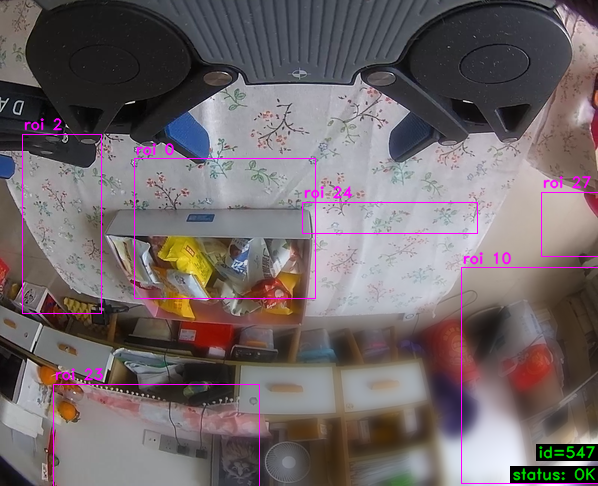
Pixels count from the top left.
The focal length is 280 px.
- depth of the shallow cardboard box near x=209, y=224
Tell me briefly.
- Approximately 29.5 cm.
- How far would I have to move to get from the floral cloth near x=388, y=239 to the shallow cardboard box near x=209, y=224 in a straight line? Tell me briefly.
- Somewhere around 23.2 cm.
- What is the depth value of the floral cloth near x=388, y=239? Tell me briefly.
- The depth is 36.7 cm.
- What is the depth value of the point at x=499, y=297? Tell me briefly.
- I'd say 115.4 cm.
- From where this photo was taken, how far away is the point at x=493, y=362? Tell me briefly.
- 122.0 cm.
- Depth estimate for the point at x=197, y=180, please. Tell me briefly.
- It's 28.8 cm away.
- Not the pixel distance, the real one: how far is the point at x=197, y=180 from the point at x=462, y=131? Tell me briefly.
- About 26.7 cm, straight-line.
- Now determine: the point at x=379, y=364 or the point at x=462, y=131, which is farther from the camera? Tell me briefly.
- It's the point at x=379, y=364.
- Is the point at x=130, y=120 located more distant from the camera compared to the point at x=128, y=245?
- No.
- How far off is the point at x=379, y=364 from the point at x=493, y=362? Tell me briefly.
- Looks like 88.5 cm.
